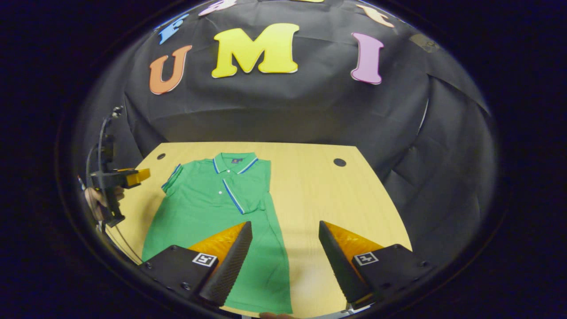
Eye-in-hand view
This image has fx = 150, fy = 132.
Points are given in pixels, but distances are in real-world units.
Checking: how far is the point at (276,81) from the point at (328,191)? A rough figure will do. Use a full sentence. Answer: Measured point to point, the point at (276,81) and the point at (328,191) are 0.48 metres apart.
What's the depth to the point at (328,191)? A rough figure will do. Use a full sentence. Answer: Along the camera's viewing axis, the point at (328,191) is 0.41 metres out.
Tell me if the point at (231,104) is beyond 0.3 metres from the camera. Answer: Yes.
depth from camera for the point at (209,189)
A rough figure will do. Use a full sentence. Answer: The depth of the point at (209,189) is 0.39 metres.
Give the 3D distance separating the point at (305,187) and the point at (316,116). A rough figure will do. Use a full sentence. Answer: The direct distance between the point at (305,187) and the point at (316,116) works out to 0.34 metres.
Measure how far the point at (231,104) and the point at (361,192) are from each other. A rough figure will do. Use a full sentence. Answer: In the real scene, the point at (231,104) and the point at (361,192) are separated by 0.62 metres, point to point.
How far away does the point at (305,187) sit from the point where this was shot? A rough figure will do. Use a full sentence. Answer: The distance between the lens and the point at (305,187) is 0.43 metres.
